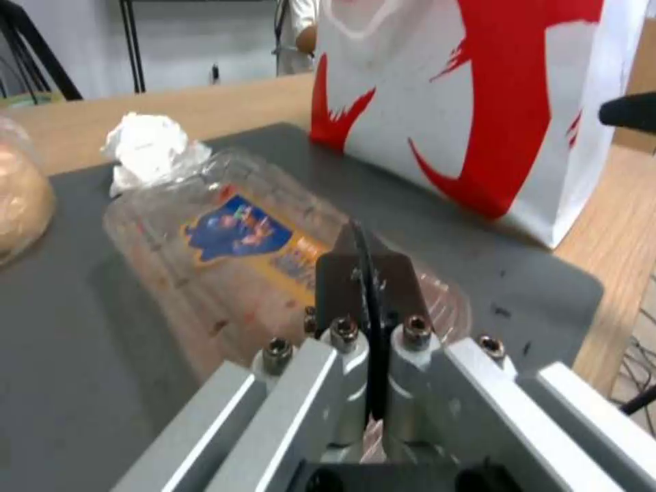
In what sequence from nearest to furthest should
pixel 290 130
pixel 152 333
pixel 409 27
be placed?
pixel 152 333 → pixel 409 27 → pixel 290 130

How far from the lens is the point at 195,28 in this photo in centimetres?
262.3

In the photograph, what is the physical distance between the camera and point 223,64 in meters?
2.886

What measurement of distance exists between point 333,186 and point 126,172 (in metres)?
0.181

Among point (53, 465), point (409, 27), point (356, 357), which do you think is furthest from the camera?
point (409, 27)

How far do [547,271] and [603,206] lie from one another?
0.534 ft

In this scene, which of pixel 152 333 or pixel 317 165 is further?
pixel 317 165

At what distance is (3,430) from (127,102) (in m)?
0.461

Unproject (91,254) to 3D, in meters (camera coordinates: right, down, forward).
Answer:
(-0.164, 0.004, 0.228)

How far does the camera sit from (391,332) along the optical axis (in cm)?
9.8

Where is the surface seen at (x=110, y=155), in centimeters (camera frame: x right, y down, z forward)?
(-19.5, -6.2, 29.4)

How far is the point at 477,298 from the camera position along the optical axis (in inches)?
8.28

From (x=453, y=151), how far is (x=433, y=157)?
2.0 centimetres

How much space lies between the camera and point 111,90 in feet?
7.768

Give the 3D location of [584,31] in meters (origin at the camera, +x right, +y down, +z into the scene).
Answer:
(0.165, -0.104, 0.210)

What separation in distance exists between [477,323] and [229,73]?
10.201ft

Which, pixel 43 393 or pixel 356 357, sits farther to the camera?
pixel 43 393

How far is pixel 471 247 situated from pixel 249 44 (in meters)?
3.169

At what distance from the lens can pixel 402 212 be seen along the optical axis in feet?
0.947

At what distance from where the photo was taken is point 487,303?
208 millimetres

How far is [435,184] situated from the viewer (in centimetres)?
30.9

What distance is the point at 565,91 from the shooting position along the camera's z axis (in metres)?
0.225

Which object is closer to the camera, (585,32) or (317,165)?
(585,32)
